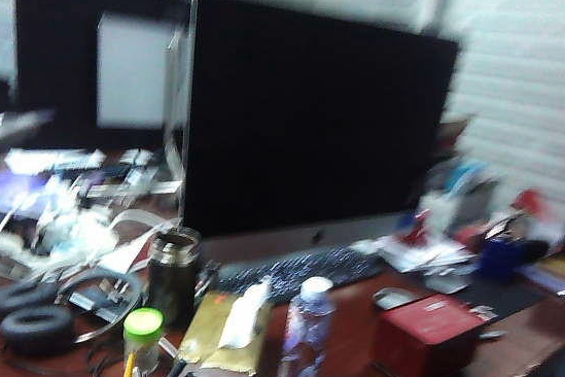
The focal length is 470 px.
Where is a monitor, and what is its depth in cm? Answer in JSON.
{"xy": [316, 109], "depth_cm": 84.6}
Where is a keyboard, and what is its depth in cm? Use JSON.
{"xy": [344, 266], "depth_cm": 109.5}
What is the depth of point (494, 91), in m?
1.381
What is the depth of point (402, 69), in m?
0.920
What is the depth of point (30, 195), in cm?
108.6
